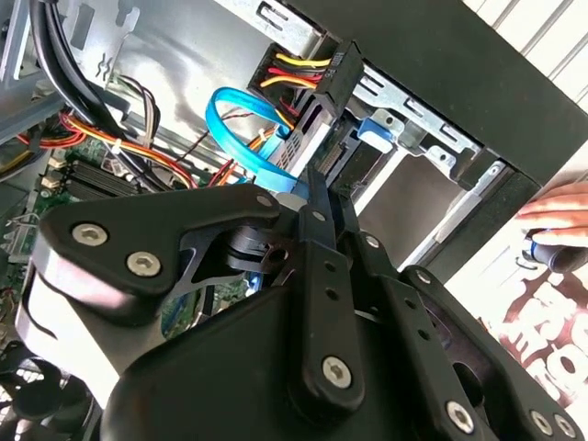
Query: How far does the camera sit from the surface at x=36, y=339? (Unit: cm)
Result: 7.8 centimetres.
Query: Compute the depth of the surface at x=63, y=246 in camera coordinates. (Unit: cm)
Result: 6.6 centimetres.
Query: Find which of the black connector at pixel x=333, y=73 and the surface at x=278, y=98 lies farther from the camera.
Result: The surface at x=278, y=98.
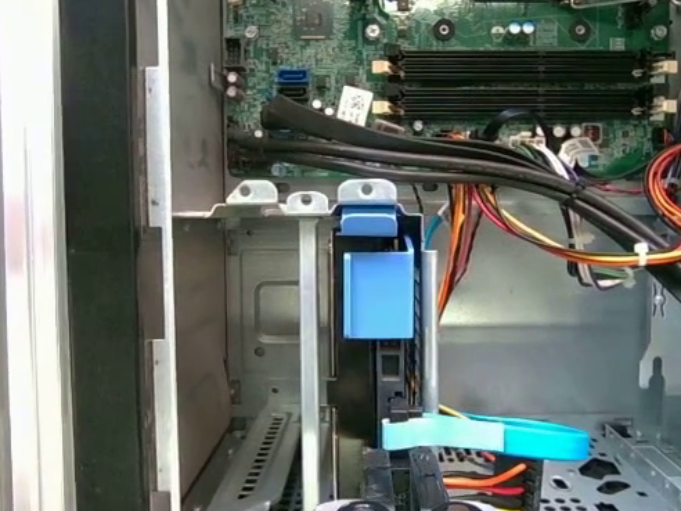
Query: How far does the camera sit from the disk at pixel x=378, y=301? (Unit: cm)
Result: 16.5 centimetres.
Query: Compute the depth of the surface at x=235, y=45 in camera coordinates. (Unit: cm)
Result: 29.5 centimetres.
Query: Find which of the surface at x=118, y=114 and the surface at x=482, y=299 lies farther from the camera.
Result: The surface at x=482, y=299.
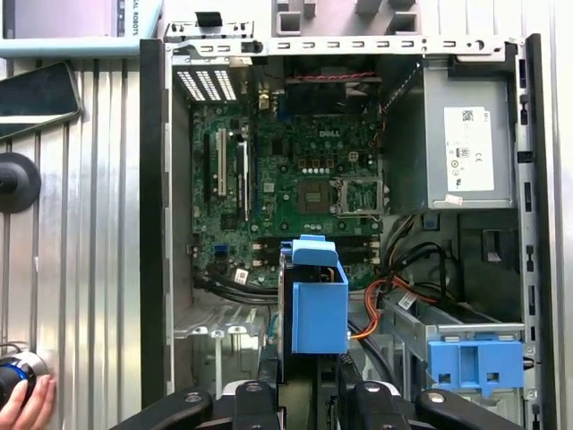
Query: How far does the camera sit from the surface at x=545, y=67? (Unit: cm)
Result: 31.3 centimetres.
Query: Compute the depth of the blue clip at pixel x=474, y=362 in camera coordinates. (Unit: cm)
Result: 31.1 centimetres.
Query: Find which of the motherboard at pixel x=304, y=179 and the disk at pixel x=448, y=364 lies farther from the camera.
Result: The motherboard.
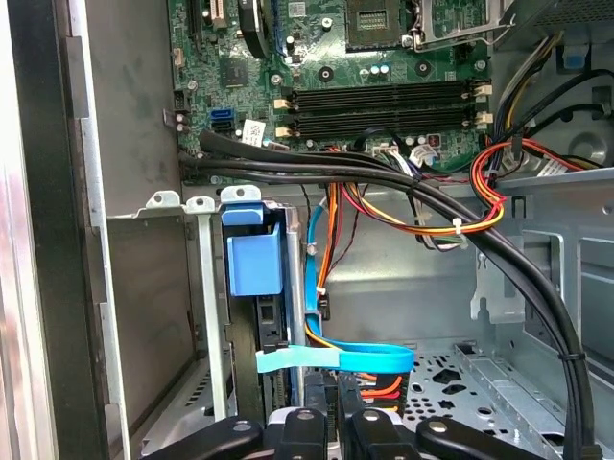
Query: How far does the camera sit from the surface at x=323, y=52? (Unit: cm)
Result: 29.3 centimetres.
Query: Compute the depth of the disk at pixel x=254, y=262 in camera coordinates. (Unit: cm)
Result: 16.5 centimetres.
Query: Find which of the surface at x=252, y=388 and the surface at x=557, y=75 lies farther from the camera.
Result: The surface at x=557, y=75.
